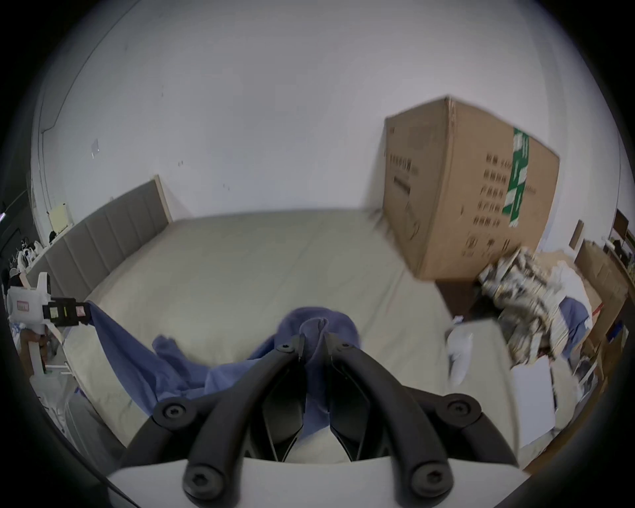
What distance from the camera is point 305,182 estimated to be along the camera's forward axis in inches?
38.48

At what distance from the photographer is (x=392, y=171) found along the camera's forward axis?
766mm

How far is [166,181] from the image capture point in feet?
3.339

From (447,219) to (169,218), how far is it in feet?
5.460

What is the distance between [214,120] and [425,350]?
1364 millimetres

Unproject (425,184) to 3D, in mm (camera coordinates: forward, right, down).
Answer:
(447, 303, -195)

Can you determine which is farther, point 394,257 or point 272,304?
point 394,257

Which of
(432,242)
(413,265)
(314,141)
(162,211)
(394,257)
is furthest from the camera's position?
(162,211)

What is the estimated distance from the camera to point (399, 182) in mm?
680

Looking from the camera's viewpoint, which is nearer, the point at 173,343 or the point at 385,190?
the point at 173,343

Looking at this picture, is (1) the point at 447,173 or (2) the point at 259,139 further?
(2) the point at 259,139

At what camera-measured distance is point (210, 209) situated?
3.677 ft

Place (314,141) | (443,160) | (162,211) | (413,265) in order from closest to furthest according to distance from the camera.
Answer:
(443,160) → (413,265) → (314,141) → (162,211)

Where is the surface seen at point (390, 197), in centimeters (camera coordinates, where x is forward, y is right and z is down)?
(83.3, 34.9, -27.5)

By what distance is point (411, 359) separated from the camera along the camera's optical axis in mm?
318

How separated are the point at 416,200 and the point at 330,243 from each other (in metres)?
0.348

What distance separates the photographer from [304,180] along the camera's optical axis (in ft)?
3.194

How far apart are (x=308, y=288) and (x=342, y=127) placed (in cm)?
79.4

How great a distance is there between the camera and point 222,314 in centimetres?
44.5

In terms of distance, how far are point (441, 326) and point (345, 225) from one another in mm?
595

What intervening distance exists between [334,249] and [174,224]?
1.187 meters

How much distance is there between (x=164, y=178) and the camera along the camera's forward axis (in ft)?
3.285

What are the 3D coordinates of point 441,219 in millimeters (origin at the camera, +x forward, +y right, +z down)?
(407, 314, -88)
